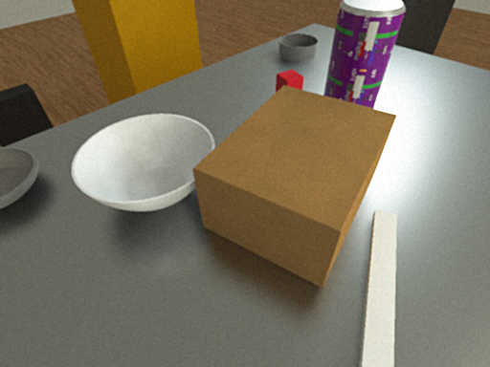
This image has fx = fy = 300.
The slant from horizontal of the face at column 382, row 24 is 90 degrees.
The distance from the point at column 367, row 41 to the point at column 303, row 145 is 6.5 inches.
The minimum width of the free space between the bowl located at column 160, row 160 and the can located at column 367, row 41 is 6.8 inches.
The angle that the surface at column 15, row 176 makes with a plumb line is 90 degrees.
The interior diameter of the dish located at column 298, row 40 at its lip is 2.5 inches.
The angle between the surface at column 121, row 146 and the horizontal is 55 degrees.
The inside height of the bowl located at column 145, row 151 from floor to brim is 1.7 inches.
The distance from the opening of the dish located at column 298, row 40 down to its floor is 0.8 inches.
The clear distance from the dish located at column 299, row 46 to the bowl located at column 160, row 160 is 10.9 inches.
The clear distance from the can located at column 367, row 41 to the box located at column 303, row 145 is 3.1 inches.
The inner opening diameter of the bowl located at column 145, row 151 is 4.6 inches.
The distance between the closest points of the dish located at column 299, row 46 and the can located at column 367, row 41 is 4.5 inches.
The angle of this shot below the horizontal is 45 degrees.
